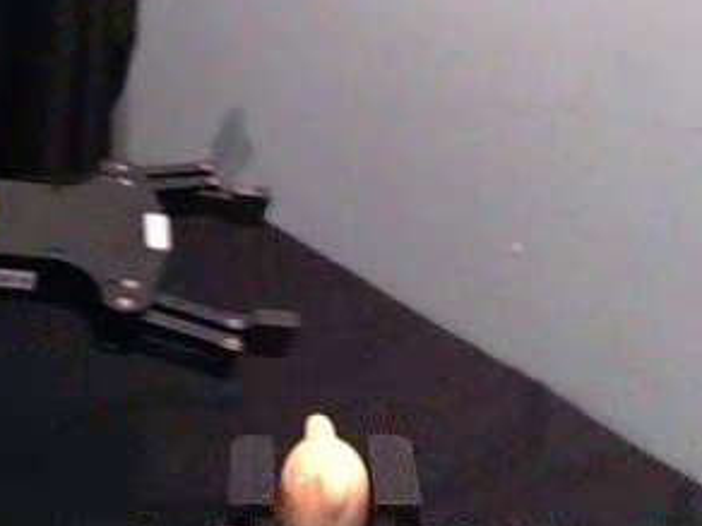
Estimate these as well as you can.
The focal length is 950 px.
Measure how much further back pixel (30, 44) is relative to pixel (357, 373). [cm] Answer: 36 centimetres.
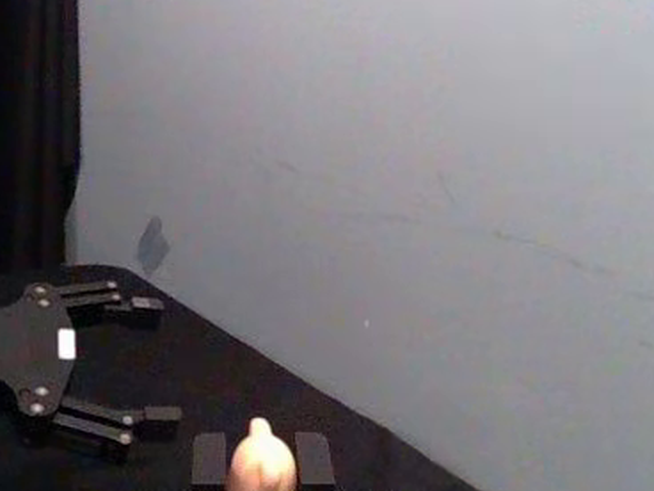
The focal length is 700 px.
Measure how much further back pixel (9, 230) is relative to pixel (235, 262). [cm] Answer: 19 centimetres.
